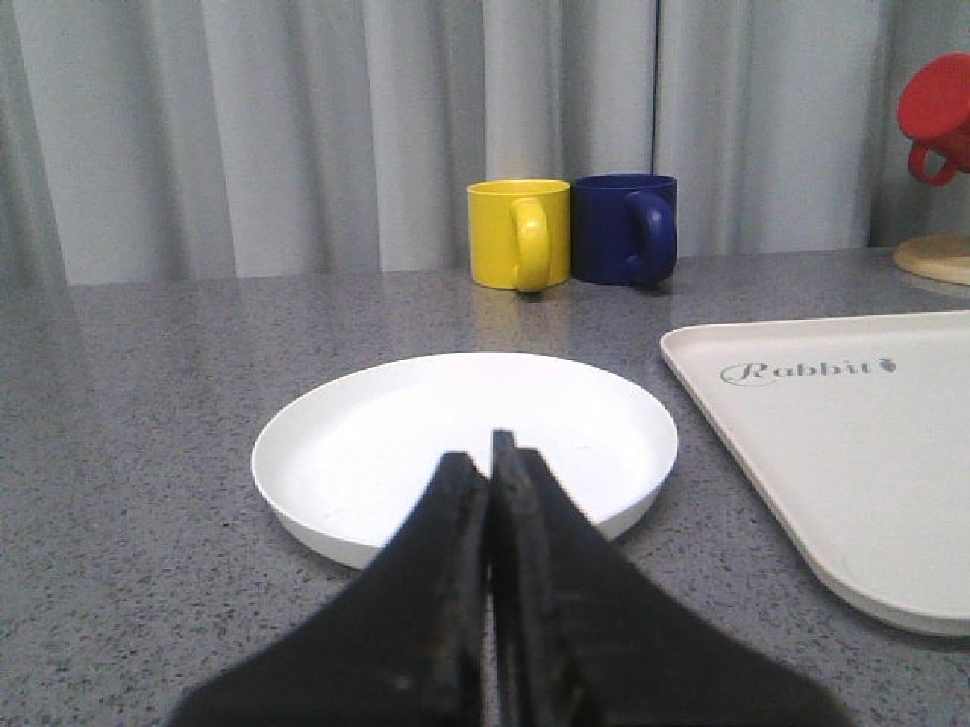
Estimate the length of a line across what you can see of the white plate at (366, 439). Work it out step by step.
Real size: about 17.8 cm
Opposite edges: (254, 478), (676, 430)
Apparent size = sqrt((676 - 254)^2 + (478 - 430)^2) = 425 px
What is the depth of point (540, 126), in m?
0.667
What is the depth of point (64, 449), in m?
0.379
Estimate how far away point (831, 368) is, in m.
0.420
